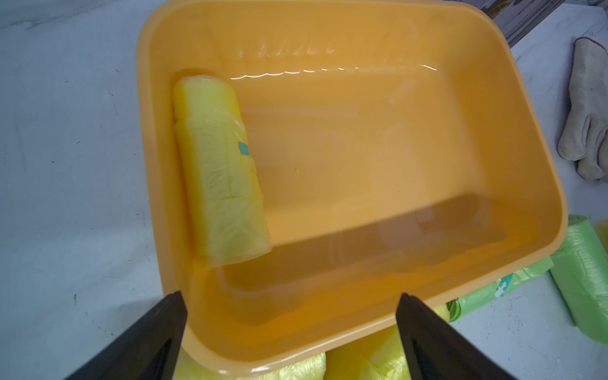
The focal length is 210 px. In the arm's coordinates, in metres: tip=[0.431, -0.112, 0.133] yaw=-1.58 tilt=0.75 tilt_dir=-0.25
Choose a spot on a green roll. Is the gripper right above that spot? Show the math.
Green roll: pixel (480, 297)
Spot straight below the gripper: (276, 276)
Offset right in the image: about 0.180 m
Offset up in the image: about -0.017 m
Image right, in the arm's axes = (cos(yaw), sin(yaw)) = (cos(-1.58), sin(-1.58)) = (-0.009, -1.000)
Image up, in the arm's axes = (-sin(yaw), cos(yaw)) = (1.000, -0.009)
Move = offset right * image right + offset up * image up = 0.180 * (-0.009, -1.000) + (-0.017) * (1.000, -0.009) = (-0.019, -0.180) m
Target = tip + move = (0.431, -0.112) + (-0.019, -0.180) = (0.412, -0.292) m
Length of the move = sqrt((-0.019)^2 + (-0.180)^2) = 0.181 m
Lined up (within 0.02 m)? 0.181 >= 0.02, so no
